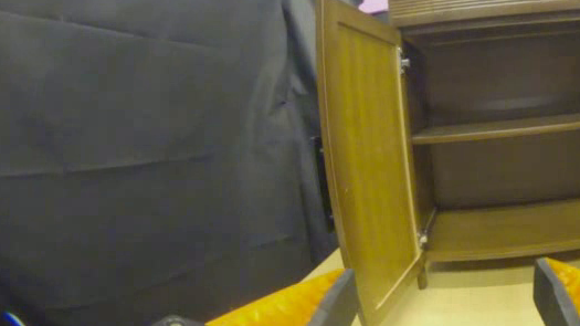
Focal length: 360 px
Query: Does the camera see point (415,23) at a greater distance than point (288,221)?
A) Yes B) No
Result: B
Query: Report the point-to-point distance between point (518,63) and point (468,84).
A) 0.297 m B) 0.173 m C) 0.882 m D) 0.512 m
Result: B
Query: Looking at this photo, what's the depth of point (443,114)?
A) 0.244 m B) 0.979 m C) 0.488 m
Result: B
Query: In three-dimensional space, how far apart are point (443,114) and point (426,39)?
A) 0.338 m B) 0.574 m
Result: A
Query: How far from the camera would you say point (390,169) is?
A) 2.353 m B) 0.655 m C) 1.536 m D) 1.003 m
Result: B
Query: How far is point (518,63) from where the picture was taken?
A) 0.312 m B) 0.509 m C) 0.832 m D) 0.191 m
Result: C
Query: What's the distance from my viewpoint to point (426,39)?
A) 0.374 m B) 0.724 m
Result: B
